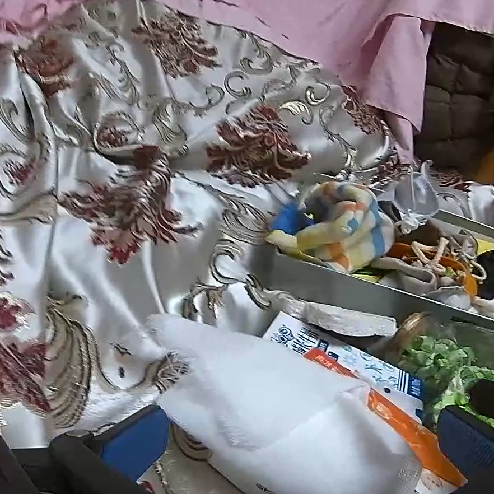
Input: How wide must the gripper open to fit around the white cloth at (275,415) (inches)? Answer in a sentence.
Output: A grasp on the white cloth at (275,415) requires a jaw opening of about 2.5 in.
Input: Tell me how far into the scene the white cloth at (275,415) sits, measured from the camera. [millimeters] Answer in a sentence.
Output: In camera coordinates, the white cloth at (275,415) has a depth of 153 mm.
